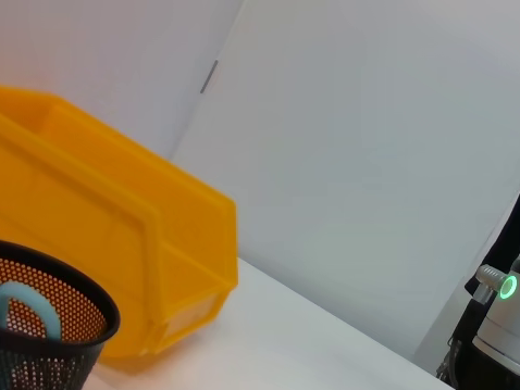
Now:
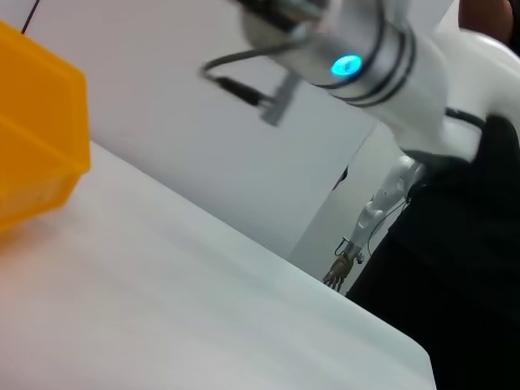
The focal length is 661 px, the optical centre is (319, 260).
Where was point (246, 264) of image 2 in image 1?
[374, 367]
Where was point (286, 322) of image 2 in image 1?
out of view
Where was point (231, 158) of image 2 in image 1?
[355, 261]
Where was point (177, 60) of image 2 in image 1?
[306, 174]
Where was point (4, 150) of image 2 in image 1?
[165, 271]
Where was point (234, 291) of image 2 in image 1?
out of view
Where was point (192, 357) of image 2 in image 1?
out of view
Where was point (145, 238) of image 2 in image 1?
[281, 344]
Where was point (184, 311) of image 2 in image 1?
out of view
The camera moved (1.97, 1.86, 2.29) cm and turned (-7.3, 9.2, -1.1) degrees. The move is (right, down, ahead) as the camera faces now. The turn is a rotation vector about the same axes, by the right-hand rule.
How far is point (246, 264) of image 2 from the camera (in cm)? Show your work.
Same point in image 1: (374, 367)
Lens distortion: small
Corrected for the turn = (374, 367) rotated by (7.3, -9.2, 1.1) degrees = (266, 282)
Disparity in x = 266 − 246 = 20 px
Pixels from centre = 266 − 319 = -53 px
Depth = (focal length × move right − pixels from centre × move ahead) ÷ disparity = (661 × 1.97 − (-53) × 2.29) ÷ 20 = (1302.17 − (-121.37)) ÷ 20 = 1423.54 ÷ 20 = 71.2 cm
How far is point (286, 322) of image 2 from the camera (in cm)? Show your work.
Same point in image 1: out of view, so can't triangulate
Depth by eye ≈ 61.8 cm
